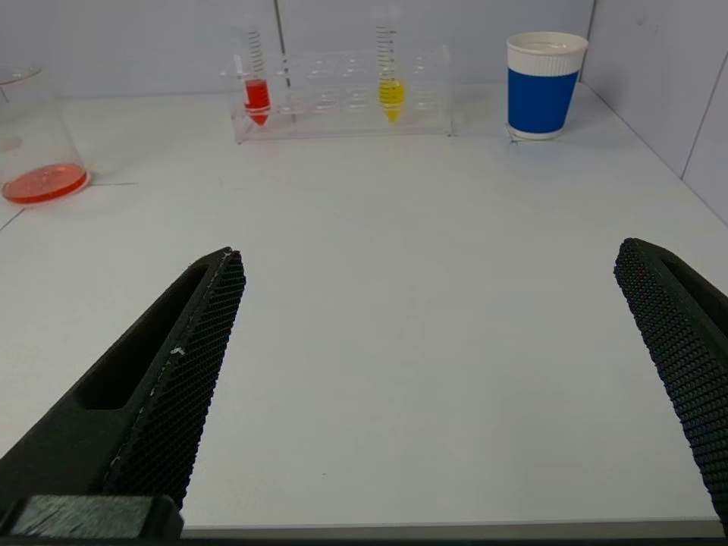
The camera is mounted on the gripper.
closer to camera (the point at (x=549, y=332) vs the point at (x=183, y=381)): point at (x=183, y=381)
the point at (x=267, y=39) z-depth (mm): 653
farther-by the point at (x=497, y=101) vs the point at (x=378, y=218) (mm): 200
